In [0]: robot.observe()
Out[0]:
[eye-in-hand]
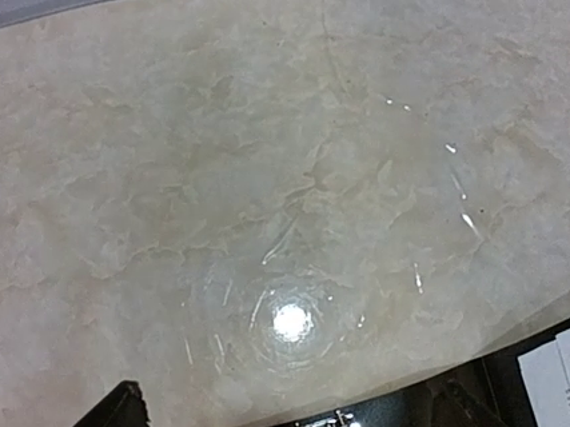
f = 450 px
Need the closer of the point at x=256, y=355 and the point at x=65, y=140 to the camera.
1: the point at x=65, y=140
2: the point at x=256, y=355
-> 2: the point at x=256, y=355
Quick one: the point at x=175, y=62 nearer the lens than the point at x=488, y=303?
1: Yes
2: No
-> 2: No
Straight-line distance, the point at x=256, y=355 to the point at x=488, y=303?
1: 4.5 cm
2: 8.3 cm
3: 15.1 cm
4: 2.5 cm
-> 3: 15.1 cm
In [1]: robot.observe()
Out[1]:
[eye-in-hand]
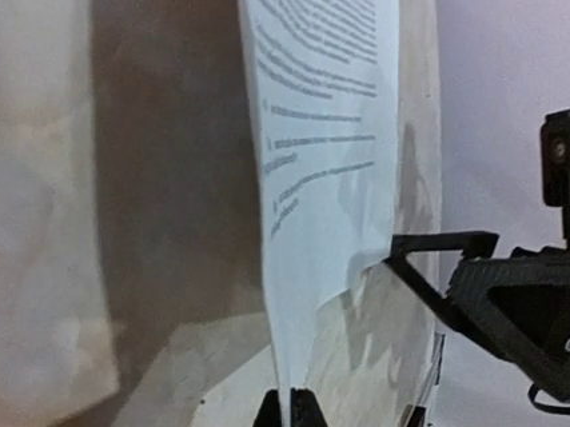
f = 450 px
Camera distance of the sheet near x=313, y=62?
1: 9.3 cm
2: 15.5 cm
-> 2: 15.5 cm
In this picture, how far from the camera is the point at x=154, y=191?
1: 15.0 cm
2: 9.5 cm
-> 2: 9.5 cm
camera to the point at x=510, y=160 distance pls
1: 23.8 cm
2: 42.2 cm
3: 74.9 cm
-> 2: 42.2 cm
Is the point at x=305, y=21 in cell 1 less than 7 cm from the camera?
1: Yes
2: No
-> 2: No
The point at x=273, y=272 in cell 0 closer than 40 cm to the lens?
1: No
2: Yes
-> 2: Yes
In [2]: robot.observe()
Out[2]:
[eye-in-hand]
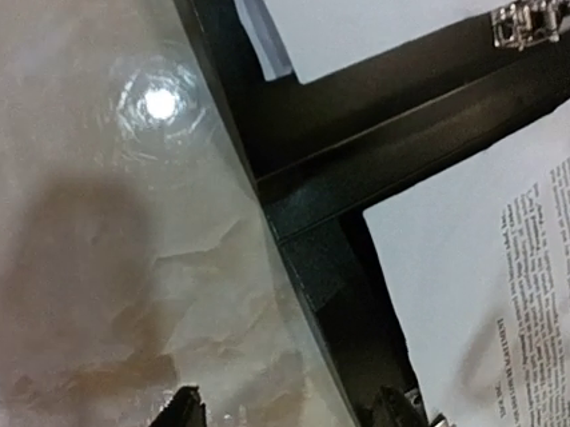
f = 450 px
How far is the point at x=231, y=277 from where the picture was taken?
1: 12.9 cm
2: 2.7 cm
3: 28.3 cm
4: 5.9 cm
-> 1: 12.9 cm
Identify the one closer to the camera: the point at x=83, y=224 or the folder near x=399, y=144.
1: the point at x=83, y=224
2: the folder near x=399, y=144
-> 1: the point at x=83, y=224
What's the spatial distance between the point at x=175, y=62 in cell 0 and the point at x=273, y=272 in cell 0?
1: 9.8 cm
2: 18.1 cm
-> 2: 18.1 cm
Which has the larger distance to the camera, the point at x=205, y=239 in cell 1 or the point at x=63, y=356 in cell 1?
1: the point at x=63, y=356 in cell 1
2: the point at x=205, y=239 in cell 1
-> 2: the point at x=205, y=239 in cell 1
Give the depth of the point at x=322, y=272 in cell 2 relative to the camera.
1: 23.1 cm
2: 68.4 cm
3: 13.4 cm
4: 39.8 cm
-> 3: 13.4 cm
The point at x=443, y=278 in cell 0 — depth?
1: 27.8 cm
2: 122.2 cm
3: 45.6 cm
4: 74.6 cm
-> 1: 27.8 cm
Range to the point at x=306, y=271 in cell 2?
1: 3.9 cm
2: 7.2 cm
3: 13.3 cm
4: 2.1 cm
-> 3: 13.3 cm
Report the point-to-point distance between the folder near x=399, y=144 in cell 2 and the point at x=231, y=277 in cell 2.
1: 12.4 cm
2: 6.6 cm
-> 2: 6.6 cm
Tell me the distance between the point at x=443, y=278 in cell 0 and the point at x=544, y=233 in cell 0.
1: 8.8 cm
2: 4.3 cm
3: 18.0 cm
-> 1: 8.8 cm
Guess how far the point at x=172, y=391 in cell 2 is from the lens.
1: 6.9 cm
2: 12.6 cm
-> 2: 12.6 cm
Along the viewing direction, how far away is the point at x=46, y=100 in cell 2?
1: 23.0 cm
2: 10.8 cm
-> 2: 10.8 cm
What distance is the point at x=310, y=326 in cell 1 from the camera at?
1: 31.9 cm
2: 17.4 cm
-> 2: 17.4 cm
